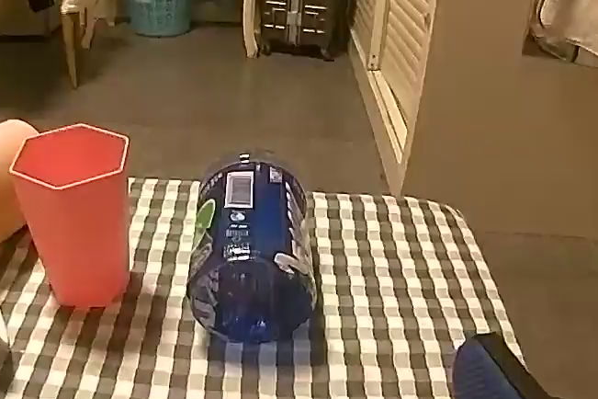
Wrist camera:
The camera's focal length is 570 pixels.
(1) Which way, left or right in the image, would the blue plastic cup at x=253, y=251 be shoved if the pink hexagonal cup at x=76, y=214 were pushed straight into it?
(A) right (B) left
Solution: A
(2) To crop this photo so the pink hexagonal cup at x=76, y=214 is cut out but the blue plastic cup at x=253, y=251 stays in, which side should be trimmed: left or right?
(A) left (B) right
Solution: A
